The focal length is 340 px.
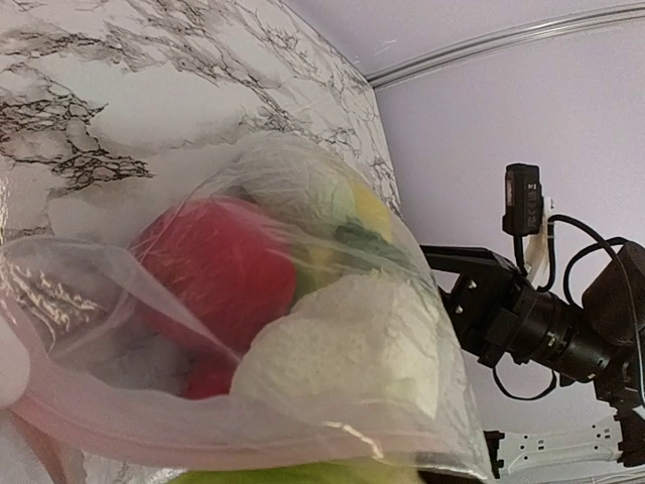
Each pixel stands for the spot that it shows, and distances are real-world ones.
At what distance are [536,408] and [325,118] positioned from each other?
0.697 m

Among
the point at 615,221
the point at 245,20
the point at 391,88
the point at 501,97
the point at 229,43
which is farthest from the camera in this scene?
the point at 391,88

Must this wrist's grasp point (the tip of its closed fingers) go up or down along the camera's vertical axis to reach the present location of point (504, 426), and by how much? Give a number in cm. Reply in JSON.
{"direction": "down", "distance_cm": 33.4}

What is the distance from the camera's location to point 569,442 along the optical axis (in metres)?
0.354

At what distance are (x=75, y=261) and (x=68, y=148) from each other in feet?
0.215

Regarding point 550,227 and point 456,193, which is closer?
point 550,227

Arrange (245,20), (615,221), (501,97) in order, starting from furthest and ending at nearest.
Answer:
(501,97), (615,221), (245,20)

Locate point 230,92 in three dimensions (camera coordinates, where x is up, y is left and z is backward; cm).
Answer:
(14.5, 9.1, -28.3)

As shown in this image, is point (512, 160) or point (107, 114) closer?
point (107, 114)

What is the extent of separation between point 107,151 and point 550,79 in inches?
30.87

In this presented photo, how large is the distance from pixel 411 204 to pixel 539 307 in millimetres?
518

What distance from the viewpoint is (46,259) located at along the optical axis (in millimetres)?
129

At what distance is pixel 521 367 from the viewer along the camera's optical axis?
0.598 meters

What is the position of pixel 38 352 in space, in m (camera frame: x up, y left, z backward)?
(-0.048, 0.134, -0.113)

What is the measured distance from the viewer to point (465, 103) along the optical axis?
2.158 ft

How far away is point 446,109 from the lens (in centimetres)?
67.8

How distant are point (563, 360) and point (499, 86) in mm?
625

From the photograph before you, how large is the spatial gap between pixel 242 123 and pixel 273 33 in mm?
179

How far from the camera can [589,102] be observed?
1.711 ft

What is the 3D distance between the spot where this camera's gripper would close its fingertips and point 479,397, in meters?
0.694

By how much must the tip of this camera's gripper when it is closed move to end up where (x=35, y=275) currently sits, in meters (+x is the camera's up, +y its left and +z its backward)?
(0.040, 0.141, -0.027)

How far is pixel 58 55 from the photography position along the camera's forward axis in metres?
0.140

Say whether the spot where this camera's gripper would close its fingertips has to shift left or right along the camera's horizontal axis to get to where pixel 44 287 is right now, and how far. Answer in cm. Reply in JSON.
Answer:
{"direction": "left", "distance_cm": 13.8}

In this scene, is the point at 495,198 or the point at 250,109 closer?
the point at 250,109

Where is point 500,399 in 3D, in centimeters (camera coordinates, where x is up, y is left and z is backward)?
(-32.3, -36.8, -61.9)

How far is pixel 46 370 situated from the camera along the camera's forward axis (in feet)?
0.366

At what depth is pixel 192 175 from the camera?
23.2 centimetres
